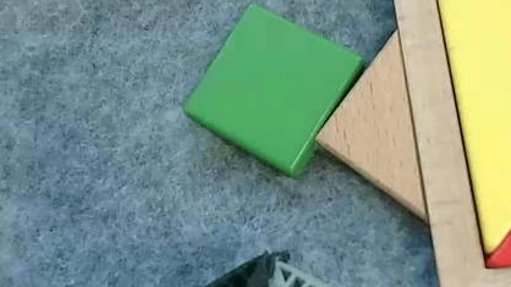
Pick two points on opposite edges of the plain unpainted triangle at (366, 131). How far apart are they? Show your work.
Physical span ≈ 2.4 cm
Opposite edges: (318, 139), (412, 124)
Span in pixels = √((412 - 318)² + (139 - 124)²) = 95 px
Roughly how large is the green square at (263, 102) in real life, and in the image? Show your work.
Physical span ≈ 3.5 cm
Opposite edges: (239, 145), (306, 30)
Span in pixels = √((306 - 239)² + (145 - 30)²) = 133 px
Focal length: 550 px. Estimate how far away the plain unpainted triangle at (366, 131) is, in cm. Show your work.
Distance = focal length · physical span / span in pixels = 550 · 2.4 / 95 = 13.9 cm
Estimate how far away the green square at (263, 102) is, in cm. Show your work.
Distance = focal length · physical span / span in pixels = 550 · 3.5 / 133 = 14.5 cm
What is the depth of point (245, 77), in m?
0.148
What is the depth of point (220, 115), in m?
0.148
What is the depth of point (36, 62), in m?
0.181
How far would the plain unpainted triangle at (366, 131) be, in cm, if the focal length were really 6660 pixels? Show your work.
Distance = focal length · physical span / span in pixels = 6660 · 2.4 / 95 = 168.3 cm
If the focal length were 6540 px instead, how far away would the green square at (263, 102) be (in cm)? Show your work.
Distance = focal length · physical span / span in pixels = 6540 · 3.5 / 133 = 172.1 cm
